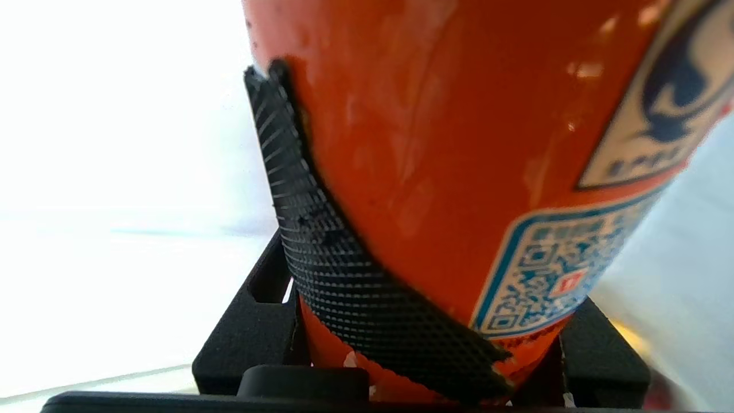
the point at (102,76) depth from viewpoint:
9.3 in.
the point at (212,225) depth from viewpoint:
13.3 in.
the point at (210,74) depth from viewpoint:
10.0 in.
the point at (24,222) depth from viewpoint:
11.4 in.
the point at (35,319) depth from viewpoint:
14.1 in.
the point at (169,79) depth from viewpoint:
9.8 in.
